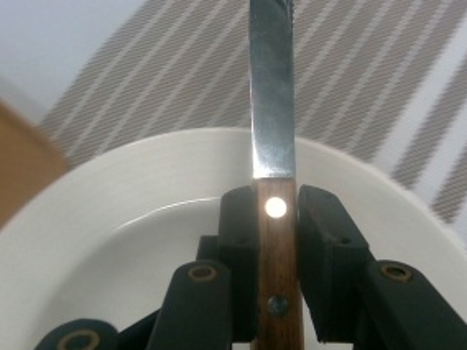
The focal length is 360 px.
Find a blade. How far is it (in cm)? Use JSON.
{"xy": [277, 40], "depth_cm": 9.4}
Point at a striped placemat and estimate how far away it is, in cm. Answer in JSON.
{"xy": [444, 91], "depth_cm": 17.7}
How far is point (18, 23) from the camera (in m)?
0.201
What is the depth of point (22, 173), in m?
0.176
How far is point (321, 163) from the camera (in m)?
0.135
